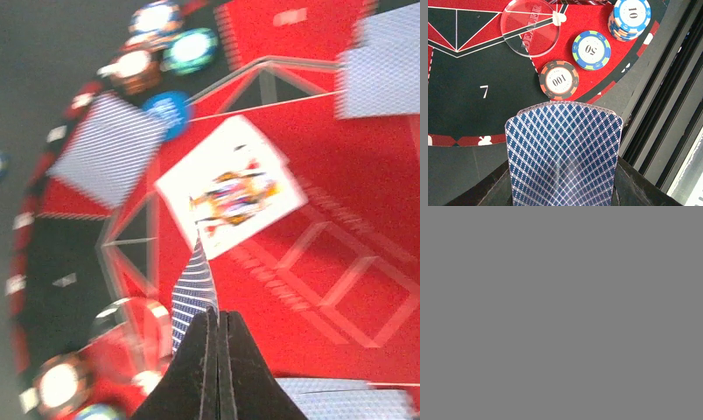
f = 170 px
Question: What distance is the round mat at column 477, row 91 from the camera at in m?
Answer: 0.181

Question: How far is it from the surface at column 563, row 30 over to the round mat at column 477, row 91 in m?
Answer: 0.113

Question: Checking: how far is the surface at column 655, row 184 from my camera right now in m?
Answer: 0.213

